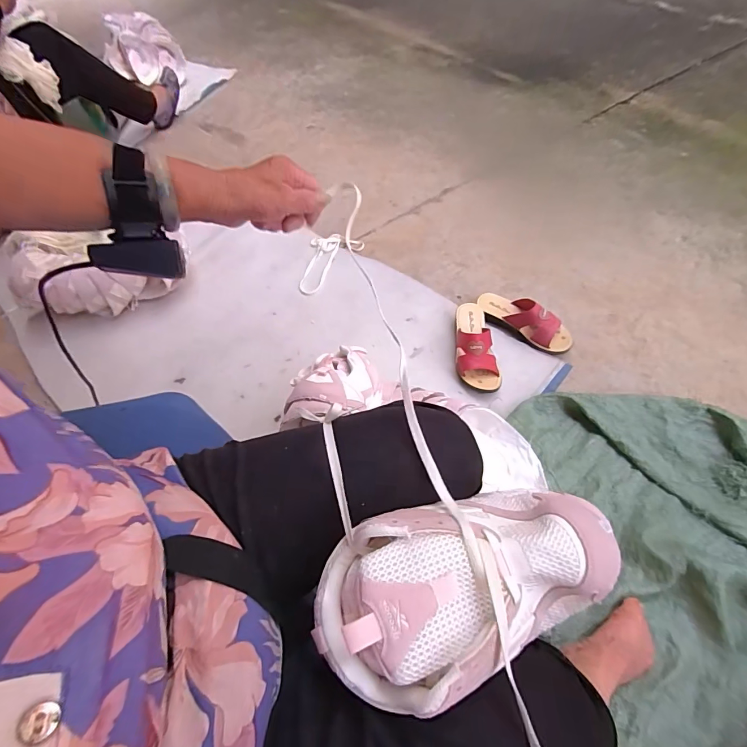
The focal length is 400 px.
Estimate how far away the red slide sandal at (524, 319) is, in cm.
91.6
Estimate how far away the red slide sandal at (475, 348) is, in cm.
87.8
